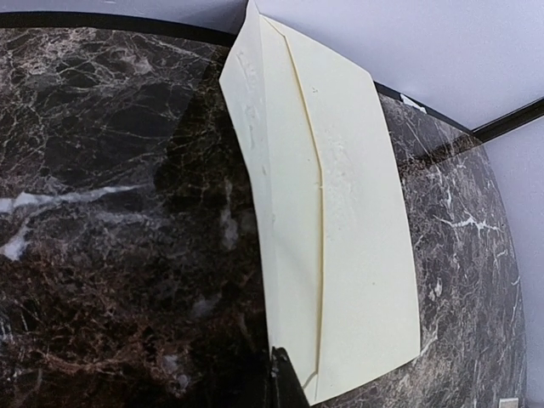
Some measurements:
**Can you tell how far the spot at [104, 211] is from the camera in inches? Reply in plain English.**
The spot at [104, 211] sits 3.4 in from the camera.

**please estimate depth for the spot at [347, 320]
I need it in inches. Reply in plain English.**
Along the camera's viewing axis, the spot at [347, 320] is 5.1 in out.

**Of the spot at [497, 331] and the spot at [410, 354], which has the smaller depth? Reply in plain English.**
Of the spot at [497, 331] and the spot at [410, 354], the one in front from the camera's view is the spot at [410, 354].

**Depth to the spot at [396, 320], please. I need it in inches. Reply in plain English.**
In camera coordinates, the spot at [396, 320] has a depth of 5.9 in.

**nearer the camera? the spot at [112, 169] or the spot at [443, 392]
Reply in plain English.**
The nearer to the camera, of the spot at [112, 169] and the spot at [443, 392], is the spot at [112, 169].

